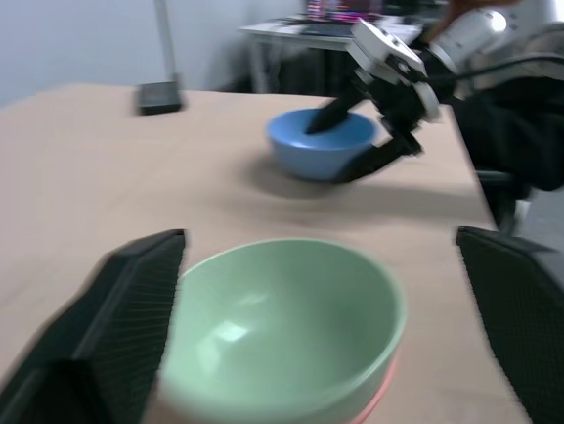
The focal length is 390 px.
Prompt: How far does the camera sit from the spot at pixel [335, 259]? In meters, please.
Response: 0.250 m

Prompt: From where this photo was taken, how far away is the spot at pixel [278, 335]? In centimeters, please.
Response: 25.1 cm

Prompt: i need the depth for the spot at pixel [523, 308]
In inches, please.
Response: 2.9 in

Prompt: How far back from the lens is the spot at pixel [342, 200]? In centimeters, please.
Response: 40.8 cm

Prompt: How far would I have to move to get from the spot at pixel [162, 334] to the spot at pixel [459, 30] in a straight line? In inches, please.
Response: 14.6 in

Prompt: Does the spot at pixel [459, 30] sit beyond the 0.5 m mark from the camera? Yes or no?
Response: no

